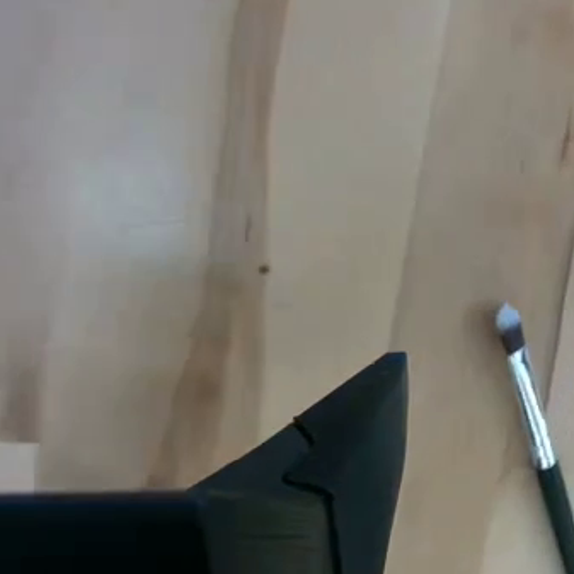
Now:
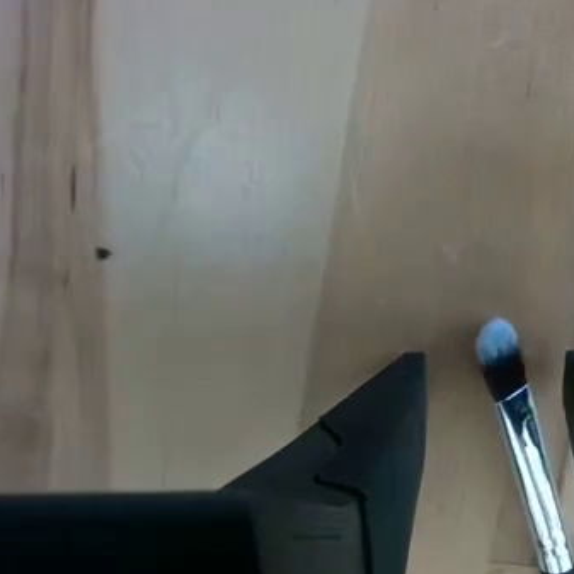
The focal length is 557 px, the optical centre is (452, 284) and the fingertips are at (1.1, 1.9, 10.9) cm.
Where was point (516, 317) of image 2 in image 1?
[516, 301]
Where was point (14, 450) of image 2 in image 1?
[197, 404]
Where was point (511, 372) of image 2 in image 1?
[516, 336]
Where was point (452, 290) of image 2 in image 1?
[477, 282]
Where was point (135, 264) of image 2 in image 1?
[284, 277]
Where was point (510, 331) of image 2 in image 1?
[515, 313]
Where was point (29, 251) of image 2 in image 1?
[219, 269]
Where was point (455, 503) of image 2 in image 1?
[482, 426]
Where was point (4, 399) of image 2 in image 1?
[197, 367]
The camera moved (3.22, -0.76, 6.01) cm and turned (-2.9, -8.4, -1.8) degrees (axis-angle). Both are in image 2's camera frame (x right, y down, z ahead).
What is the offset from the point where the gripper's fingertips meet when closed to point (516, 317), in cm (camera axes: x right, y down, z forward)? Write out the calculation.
In image 1: (516, 301)
Lens distortion: small
Corrected for the turn = (516, 301) rotated by (2.9, 8.4, 1.8) degrees = (601, 276)
Parallax in x = 601 - 516 = 85 px
Pixels from centre = 601 - 452 = 149 px
Depth = (focal length * move right - pixels from centre * move ahead) / parallax = (557 * 3.22 - 149 * 6.01) / 85 = (1793.54 - 895.49) / 85 = 898.05 / 85 = 10.6 cm
Right of the camera = (x - centre x) * depth / focal length = (516 - 452) * 10.6 / 557 = 1.2 cm
Down from the camera = (y - centre y) * depth / focal length = (317 - 284) * 10.6 / 557 = 0.6 cm
Offset = (right, down, depth) - fingertips = (1.2, 0.6, 10.6) - (1.1, 1.9, 10.9) = (0.1, -1.3, -0.3) cm
Between the fingers? maybe
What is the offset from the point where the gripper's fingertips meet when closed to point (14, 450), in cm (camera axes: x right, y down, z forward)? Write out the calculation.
In image 1: (197, 404)
Lens distortion: small
Corrected for the turn = (197, 404) rotated by (2.9, 8.4, 1.8) degrees = (289, 363)
Parallax in x = 289 - 14 = 275 px
Pixels from centre = 289 - 452 = -163 px
Depth = (focal length * move right - pixels from centre * move ahead) / parallax = (557 * 3.22 - (-163) * 6.01) / 275 = (1793.54 - (-979.63)) / 275 = 2773.17 / 275 = 10.1 cm
Right of the camera ≈ -8.1 cm
Down from the camera ≈ 3.1 cm
Offset = (right, down, depth) - fingertips = (-8.1, 3.1, 10.1) - (1.1, 1.9, 10.9) = (-9.2, 1.2, -0.8) cm
Between the fingers? no
